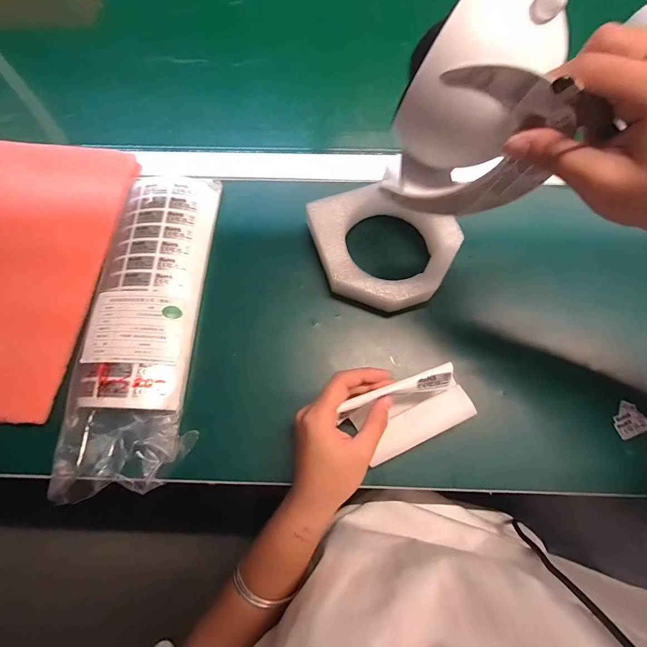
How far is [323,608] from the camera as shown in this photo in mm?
250

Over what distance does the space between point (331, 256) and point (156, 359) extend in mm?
202

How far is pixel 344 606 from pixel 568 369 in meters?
0.313

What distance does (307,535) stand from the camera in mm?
280

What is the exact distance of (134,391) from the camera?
1.064 ft

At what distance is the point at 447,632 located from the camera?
0.739 feet

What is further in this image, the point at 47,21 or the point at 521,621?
the point at 47,21

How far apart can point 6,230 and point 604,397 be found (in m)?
0.687

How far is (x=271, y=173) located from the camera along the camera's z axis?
43.7 cm

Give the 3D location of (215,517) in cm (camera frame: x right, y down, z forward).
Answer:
(-24.1, 43.3, 76.4)

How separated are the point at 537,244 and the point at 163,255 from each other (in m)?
0.404

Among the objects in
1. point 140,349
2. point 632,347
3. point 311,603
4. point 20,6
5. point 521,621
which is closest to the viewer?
point 521,621

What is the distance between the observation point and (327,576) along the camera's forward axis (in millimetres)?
278

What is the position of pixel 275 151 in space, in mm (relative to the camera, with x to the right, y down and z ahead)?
(-62, -223, 443)

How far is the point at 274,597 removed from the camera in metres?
0.294

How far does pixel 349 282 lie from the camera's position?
347mm

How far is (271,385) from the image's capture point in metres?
0.469

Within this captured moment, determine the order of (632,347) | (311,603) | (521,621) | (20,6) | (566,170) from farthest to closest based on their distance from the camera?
(20,6) > (632,347) > (311,603) > (521,621) > (566,170)

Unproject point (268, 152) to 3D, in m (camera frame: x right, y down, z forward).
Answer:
(-0.072, -0.221, 0.443)

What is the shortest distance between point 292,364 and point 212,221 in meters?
0.213

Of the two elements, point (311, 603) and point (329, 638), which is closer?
point (329, 638)

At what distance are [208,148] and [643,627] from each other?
572 mm

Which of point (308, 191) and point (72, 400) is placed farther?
point (308, 191)
